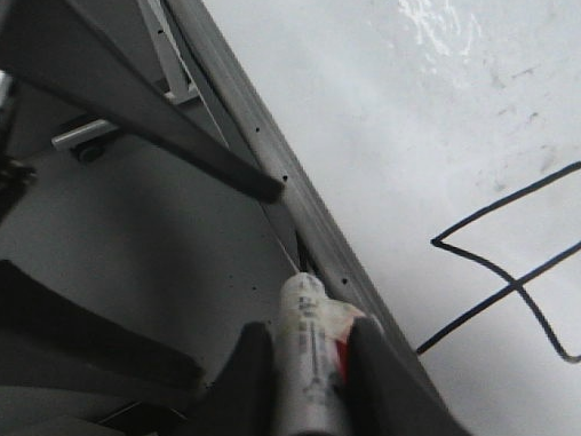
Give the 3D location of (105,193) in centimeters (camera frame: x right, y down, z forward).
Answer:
(-42.4, -5.5, 130.7)

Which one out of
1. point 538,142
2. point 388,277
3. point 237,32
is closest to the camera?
point 538,142

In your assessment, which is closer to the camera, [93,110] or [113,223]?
[93,110]

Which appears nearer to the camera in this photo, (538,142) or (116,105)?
(116,105)

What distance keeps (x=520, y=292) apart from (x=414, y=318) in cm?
4.7

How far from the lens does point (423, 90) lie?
236mm

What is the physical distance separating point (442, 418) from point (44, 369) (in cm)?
8.9

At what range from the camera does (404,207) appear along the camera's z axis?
0.796 ft

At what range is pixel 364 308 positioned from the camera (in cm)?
25.4

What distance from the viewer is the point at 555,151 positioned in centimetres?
20.2

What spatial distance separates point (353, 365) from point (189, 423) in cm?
3.0

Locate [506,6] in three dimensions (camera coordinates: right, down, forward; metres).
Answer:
(0.083, -0.081, 0.213)

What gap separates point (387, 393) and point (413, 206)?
164mm

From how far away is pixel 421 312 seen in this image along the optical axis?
238mm

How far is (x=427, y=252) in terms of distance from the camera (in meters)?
0.236

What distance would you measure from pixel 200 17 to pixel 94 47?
222 mm

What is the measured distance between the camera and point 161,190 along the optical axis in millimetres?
1271

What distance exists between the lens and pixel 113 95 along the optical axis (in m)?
0.122

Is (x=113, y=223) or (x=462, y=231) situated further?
(x=113, y=223)

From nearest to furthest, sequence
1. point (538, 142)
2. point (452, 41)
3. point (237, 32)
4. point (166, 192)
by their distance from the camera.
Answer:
point (538, 142) → point (452, 41) → point (237, 32) → point (166, 192)

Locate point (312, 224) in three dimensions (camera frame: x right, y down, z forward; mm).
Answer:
(11, 3, 273)

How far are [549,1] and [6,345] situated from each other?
20.4 centimetres

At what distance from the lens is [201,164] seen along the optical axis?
12.7 cm
